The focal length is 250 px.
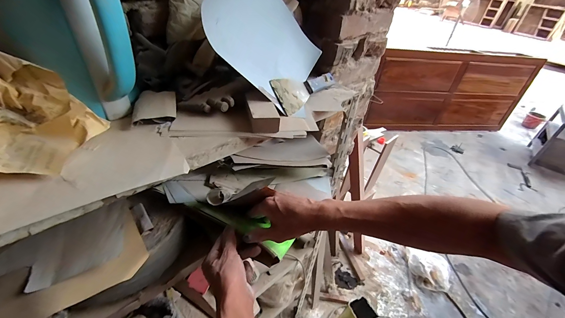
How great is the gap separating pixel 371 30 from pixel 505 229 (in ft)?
1.817

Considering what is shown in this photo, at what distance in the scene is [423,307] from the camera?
136.8 centimetres

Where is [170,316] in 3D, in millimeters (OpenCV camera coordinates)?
(-287, 403, 635)

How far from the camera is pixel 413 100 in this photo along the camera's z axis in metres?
2.446

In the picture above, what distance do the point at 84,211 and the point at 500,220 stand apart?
0.498 metres

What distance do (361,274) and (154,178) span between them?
146.0cm

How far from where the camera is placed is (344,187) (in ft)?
4.775

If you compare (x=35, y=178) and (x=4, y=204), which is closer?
(x=4, y=204)

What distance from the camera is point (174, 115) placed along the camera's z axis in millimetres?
402

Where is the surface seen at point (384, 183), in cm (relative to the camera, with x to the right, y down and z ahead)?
(83.9, 20.5, 204.9)

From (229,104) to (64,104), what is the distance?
0.715 feet

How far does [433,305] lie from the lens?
1.379 metres

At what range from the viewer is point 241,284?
364 mm

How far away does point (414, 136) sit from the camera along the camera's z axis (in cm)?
255.8

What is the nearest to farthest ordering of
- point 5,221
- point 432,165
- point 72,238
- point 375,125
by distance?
point 5,221 < point 72,238 < point 432,165 < point 375,125

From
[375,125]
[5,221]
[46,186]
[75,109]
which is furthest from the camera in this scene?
[375,125]

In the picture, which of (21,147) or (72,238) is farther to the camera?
(72,238)

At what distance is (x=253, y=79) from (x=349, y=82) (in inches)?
15.48

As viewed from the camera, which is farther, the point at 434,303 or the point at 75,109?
the point at 434,303

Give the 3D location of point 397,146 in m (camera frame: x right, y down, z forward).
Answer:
(1.141, -0.126, 2.450)

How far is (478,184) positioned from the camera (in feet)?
6.880

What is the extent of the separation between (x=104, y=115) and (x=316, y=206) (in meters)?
0.361

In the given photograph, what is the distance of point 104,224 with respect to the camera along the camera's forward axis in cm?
39.2
